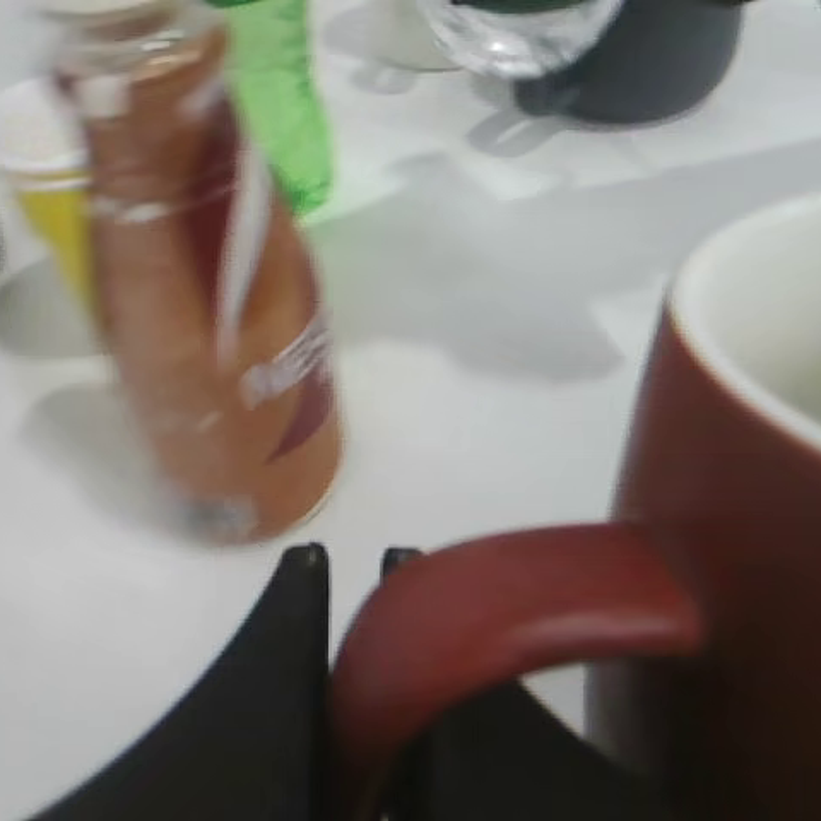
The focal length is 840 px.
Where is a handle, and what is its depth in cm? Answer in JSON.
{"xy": [479, 614], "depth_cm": 7.0}
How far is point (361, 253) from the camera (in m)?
0.335
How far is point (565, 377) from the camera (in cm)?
26.6
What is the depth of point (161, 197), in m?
0.167
